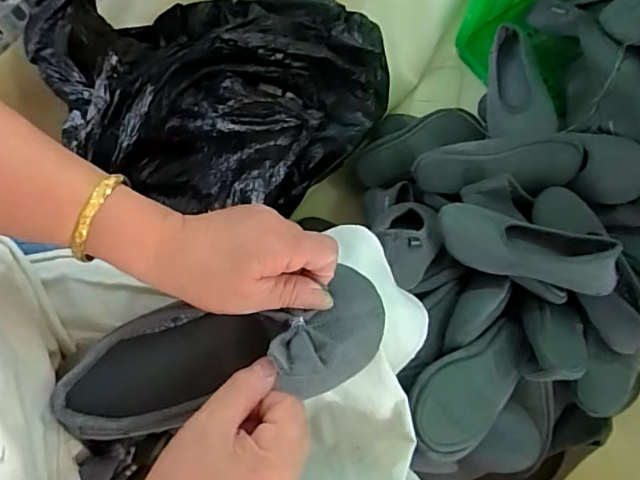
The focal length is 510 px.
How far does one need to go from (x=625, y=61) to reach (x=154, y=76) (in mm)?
685

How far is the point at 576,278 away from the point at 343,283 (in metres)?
0.408

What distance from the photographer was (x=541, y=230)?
66.5 cm

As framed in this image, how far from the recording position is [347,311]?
36.3 centimetres

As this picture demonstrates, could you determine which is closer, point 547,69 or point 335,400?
point 335,400

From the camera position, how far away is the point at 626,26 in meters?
0.776

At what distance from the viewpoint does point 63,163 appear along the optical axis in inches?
11.99

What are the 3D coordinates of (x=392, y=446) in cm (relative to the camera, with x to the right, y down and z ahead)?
(6.2, 17.6, 43.6)

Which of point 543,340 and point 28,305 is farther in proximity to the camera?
point 543,340

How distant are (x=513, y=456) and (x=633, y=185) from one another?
42.3cm

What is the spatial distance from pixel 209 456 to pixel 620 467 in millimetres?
796

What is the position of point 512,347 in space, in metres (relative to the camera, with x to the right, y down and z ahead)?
(0.250, 0.140, 0.661)

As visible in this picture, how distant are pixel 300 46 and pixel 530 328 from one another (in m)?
0.472

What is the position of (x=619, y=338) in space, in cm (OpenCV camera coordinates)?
(40.4, 13.3, 68.9)

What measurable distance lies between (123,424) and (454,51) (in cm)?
85.3

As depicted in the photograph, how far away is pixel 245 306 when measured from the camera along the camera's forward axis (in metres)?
0.328

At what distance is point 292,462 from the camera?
0.291 m

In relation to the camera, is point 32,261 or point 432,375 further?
point 432,375

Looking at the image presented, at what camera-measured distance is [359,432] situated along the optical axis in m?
0.444

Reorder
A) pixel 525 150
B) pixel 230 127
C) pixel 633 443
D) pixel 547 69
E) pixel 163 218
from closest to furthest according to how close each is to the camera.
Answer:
pixel 163 218 < pixel 230 127 < pixel 525 150 < pixel 633 443 < pixel 547 69

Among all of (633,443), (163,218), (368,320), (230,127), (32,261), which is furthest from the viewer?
(633,443)

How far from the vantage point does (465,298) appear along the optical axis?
653 mm

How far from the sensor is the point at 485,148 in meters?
0.739
